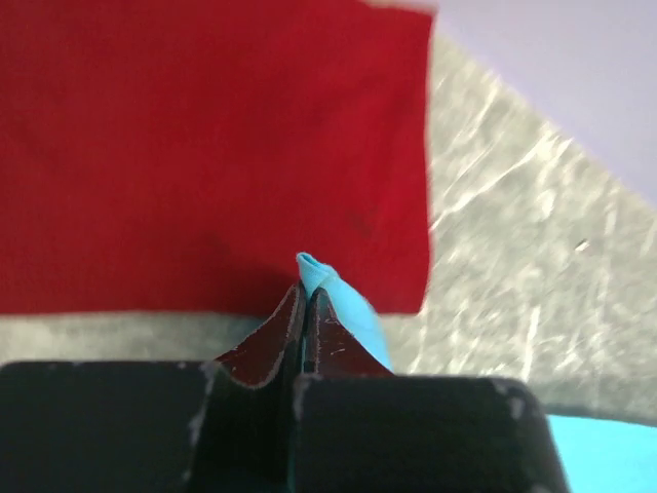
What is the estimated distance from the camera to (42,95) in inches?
7.43

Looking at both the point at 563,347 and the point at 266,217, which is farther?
the point at 563,347

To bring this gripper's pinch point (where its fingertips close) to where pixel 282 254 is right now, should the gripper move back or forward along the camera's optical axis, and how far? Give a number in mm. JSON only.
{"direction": "forward", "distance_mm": 66}

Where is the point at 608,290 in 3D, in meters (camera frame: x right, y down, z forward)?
(0.291, 0.042, 0.411)

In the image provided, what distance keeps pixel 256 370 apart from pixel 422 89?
25.2cm

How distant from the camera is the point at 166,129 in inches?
7.70

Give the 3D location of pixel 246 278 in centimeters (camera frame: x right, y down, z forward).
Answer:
(-4.2, 1.5, 20.9)

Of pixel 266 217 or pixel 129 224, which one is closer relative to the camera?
pixel 129 224

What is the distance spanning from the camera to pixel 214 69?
0.21 metres

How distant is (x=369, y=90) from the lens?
0.25 m

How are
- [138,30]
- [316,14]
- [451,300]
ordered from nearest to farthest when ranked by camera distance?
[138,30] → [316,14] → [451,300]

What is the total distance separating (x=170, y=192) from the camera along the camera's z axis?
0.19 m

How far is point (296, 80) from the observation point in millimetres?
231

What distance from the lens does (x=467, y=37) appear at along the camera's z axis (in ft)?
1.07

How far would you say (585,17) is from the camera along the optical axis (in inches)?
11.01

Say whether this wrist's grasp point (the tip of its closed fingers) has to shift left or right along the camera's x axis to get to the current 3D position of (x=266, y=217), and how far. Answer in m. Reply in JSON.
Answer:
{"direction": "left", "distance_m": 0.026}

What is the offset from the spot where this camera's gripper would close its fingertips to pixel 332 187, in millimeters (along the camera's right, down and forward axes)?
(9, -53, 81)

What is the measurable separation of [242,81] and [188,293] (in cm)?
11.6

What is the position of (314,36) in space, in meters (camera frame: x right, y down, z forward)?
(-0.008, -0.129, 0.243)

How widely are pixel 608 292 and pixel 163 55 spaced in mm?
452

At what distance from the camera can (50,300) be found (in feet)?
0.60

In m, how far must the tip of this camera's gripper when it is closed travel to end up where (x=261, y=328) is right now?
0.05

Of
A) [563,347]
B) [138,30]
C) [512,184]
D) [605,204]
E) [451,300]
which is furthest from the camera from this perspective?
[605,204]

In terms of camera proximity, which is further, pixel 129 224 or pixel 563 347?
pixel 563 347

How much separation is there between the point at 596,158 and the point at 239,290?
0.40 m

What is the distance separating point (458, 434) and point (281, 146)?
8.07 inches

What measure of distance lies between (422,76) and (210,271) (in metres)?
0.20
